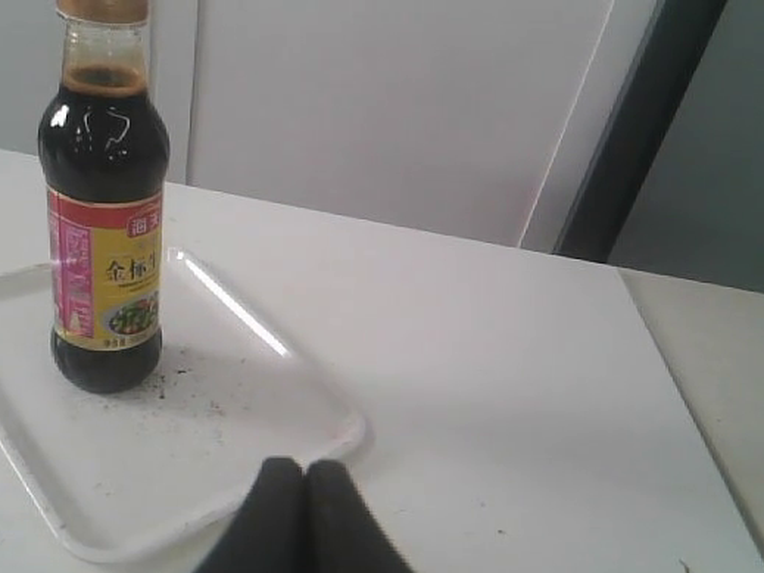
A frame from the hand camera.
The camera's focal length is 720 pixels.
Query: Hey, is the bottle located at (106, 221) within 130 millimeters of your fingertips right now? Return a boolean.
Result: False
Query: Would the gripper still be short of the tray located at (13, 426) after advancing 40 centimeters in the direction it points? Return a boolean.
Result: False
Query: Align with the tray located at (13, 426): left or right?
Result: Left.
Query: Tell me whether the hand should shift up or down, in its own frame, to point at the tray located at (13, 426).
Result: Down.
